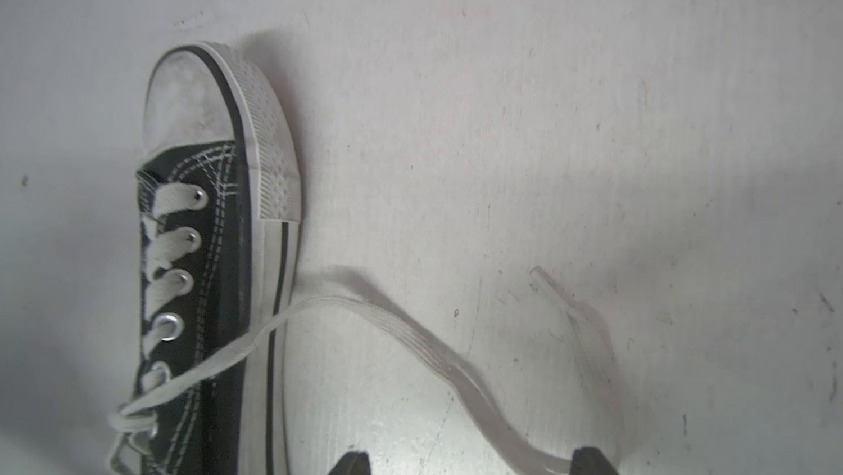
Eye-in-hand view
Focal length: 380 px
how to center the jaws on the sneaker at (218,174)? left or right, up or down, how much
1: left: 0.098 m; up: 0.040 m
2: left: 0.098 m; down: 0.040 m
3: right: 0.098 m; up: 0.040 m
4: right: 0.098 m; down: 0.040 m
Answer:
1
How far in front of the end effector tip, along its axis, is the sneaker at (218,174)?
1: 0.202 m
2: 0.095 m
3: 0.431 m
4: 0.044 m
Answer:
2
